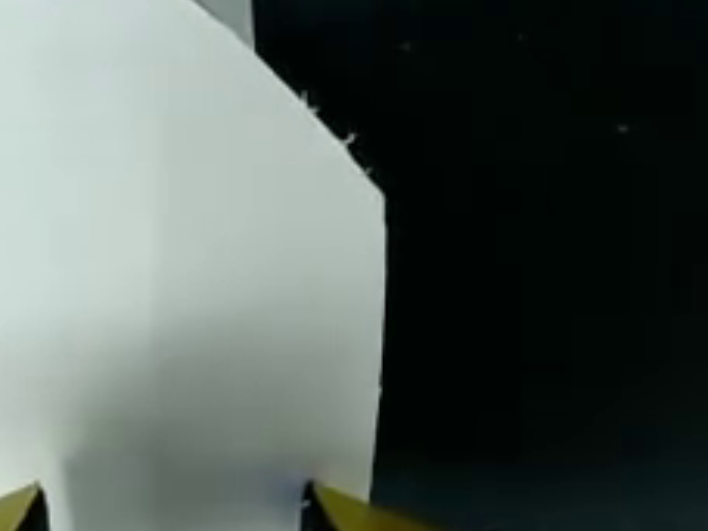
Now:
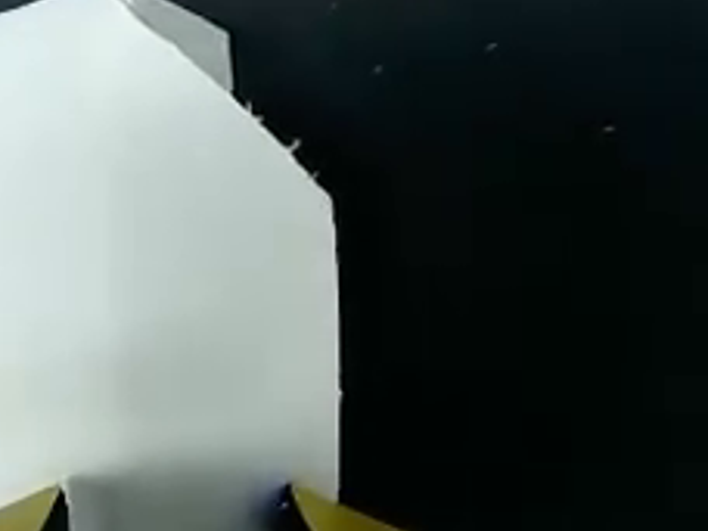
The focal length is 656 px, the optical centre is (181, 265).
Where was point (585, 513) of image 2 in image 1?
[572, 457]
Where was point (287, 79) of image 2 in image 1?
[314, 46]
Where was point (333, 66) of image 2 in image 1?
[362, 37]
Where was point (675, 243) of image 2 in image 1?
[667, 230]
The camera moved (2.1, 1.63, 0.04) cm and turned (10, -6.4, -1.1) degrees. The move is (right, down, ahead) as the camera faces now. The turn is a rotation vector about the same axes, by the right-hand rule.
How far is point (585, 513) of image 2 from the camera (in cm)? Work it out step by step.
Match in image 1: (572, 457)
Lens distortion: too large to triangulate
Depth by eye ≈ 10.4 cm
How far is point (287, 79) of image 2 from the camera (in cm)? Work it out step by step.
Match in image 1: (314, 46)
Lens distortion: too large to triangulate
Depth by eye ≈ 13.0 cm
